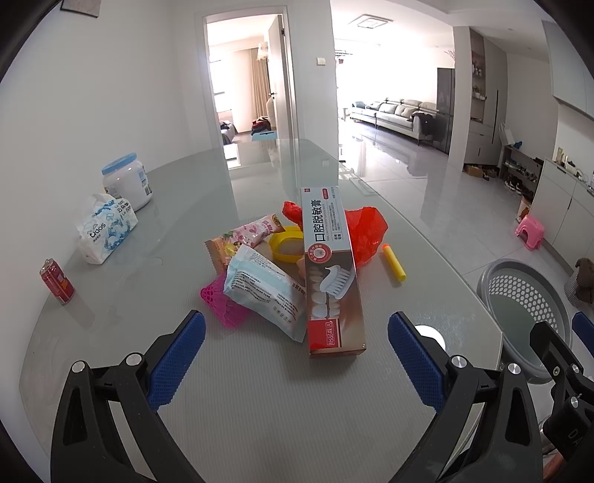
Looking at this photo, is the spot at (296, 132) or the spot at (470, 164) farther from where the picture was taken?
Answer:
The spot at (470, 164).
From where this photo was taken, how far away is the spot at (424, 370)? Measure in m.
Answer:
0.067 m.
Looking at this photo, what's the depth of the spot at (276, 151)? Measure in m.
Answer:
0.821 m.
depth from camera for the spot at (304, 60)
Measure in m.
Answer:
1.609 m.
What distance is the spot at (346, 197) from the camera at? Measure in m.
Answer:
0.483 m.
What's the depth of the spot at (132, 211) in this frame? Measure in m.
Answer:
0.447 m.
